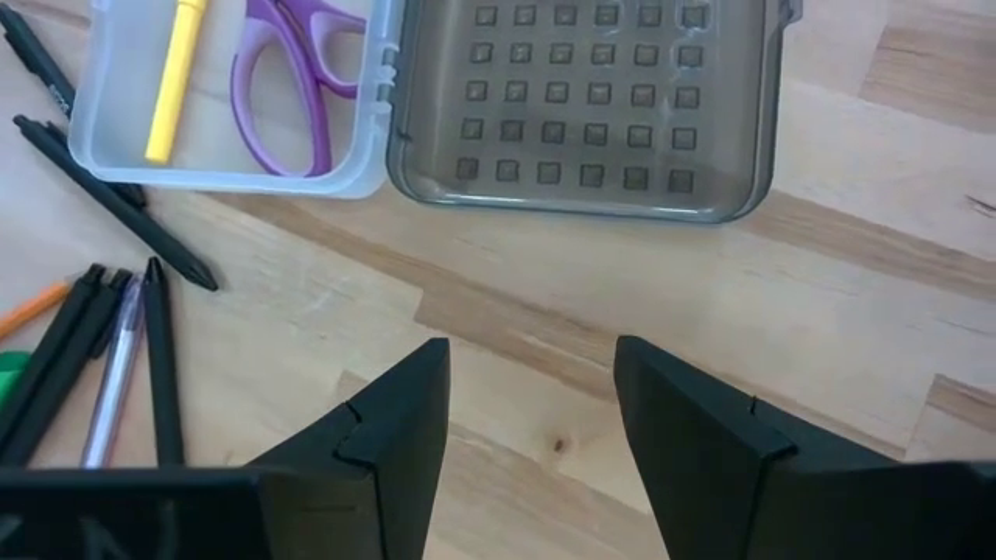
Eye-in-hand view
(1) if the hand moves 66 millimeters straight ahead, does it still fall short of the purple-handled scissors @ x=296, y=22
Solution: yes
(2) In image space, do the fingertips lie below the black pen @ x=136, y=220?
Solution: Yes.
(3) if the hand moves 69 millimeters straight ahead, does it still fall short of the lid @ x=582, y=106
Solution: yes
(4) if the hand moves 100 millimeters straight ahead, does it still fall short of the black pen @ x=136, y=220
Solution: yes
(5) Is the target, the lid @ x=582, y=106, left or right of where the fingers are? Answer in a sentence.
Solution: The lateral correction needed for the lid @ x=582, y=106 is to the right.
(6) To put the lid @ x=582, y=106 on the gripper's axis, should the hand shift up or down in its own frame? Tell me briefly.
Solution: Move the gripper up.
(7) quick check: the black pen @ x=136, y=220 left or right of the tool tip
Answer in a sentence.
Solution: Horizontally, the black pen @ x=136, y=220 is offset from the gripper to the left.
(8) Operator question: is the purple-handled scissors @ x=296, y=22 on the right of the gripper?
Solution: no
